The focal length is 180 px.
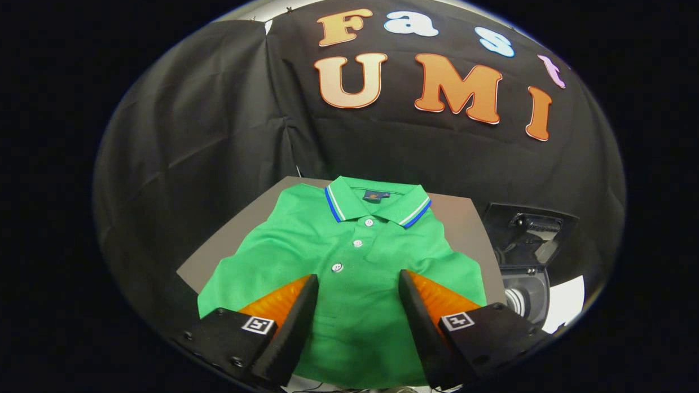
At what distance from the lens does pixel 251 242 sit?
200mm

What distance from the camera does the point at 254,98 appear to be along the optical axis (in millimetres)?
662

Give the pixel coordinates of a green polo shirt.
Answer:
(354, 259)

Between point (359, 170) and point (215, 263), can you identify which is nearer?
point (215, 263)

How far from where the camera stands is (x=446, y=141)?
69.6 cm

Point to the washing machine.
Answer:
[526,276]

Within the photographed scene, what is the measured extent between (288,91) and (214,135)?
0.473m

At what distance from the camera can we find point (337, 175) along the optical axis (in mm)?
1030

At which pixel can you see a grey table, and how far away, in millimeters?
(465,221), 258 millimeters

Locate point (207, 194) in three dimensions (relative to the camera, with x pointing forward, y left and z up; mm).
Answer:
(616, 602, 20)

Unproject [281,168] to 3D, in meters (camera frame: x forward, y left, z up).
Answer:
(0.971, 0.380, 0.178)

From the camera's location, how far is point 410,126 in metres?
0.726

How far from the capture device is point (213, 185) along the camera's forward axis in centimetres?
63.4

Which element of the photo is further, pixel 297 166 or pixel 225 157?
pixel 297 166

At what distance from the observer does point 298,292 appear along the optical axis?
0.118 meters

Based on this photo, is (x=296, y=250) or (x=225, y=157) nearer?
(x=296, y=250)

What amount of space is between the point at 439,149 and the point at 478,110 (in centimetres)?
28.6

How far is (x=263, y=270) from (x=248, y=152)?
30.87 inches

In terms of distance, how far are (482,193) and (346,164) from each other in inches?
28.60

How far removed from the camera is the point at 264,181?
891mm
